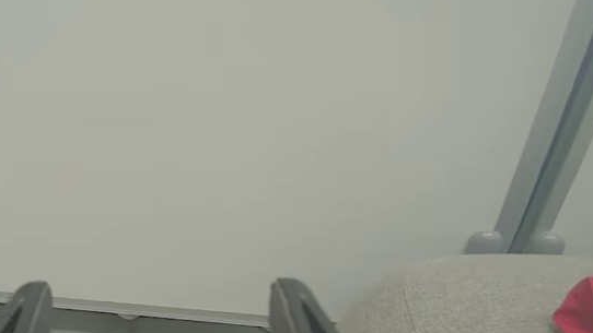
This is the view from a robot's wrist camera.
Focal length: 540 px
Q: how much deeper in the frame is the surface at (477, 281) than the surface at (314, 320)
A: 31.4 centimetres
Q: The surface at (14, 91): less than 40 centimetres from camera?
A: no
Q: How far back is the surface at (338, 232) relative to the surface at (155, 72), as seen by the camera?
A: 11.0 centimetres
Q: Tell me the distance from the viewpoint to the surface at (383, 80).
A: 66.4 centimetres
